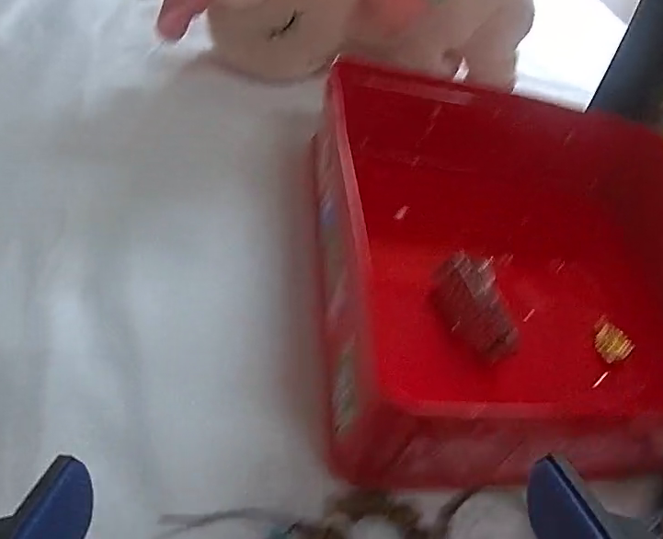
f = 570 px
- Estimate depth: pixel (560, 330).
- 29.3 cm
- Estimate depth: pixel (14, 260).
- 25.1 cm
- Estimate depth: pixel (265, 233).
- 29.5 cm
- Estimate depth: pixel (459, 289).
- 27.2 cm
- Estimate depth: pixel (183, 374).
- 22.9 cm
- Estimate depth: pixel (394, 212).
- 32.9 cm
